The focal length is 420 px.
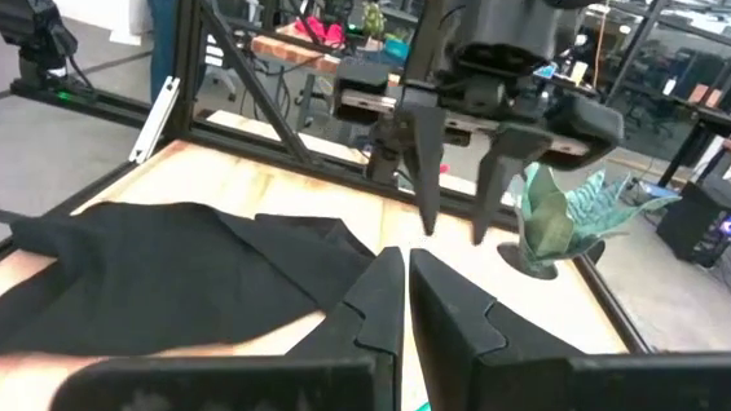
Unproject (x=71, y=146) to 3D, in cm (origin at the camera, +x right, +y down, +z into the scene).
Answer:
(-153.6, -30.8, 221.3)

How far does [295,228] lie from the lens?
0.541m

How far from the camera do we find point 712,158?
3415mm

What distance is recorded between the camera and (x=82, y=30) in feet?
12.246

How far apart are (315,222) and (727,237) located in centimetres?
342.2

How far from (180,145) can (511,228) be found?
1.959 ft

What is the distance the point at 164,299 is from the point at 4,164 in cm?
212.6

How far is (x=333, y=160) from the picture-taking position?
0.785 metres

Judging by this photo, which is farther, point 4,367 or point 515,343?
point 4,367

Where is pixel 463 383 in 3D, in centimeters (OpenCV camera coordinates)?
(1.6, 2.8, 6.8)

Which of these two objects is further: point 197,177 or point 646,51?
point 646,51

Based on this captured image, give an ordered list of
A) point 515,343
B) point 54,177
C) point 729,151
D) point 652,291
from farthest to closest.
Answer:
point 729,151 > point 652,291 > point 54,177 > point 515,343

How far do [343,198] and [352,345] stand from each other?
0.647 meters

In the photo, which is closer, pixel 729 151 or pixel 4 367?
pixel 4 367

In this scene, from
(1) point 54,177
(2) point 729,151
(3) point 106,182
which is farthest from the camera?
(2) point 729,151

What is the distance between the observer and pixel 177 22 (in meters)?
0.631

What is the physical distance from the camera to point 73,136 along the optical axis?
7.549 feet

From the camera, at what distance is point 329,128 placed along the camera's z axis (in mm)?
2727

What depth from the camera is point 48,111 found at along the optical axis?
2451mm

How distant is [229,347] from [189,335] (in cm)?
3.7

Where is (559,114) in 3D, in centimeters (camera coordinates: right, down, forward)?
(12.5, -5.9, 26.6)

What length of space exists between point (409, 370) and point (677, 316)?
2530mm

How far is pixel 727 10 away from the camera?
12.933 ft
